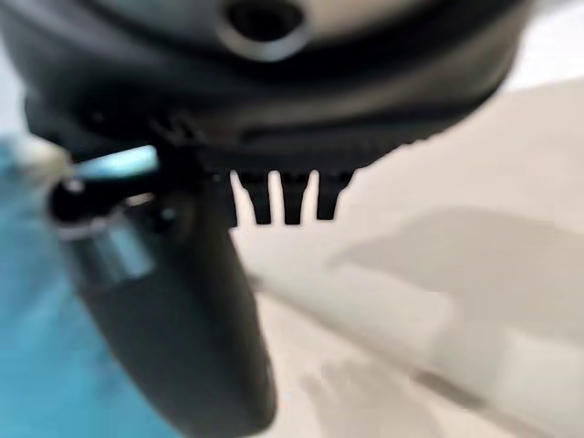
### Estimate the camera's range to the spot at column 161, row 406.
About 3.9 inches.

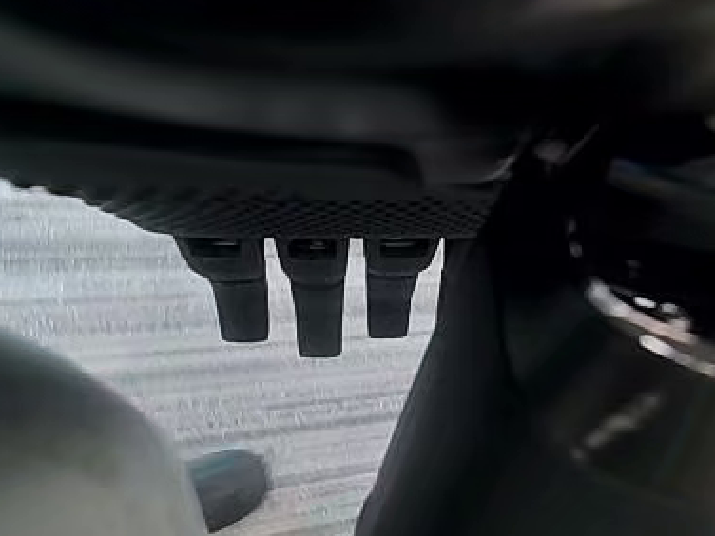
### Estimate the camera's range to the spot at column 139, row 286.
About 23.5 inches.

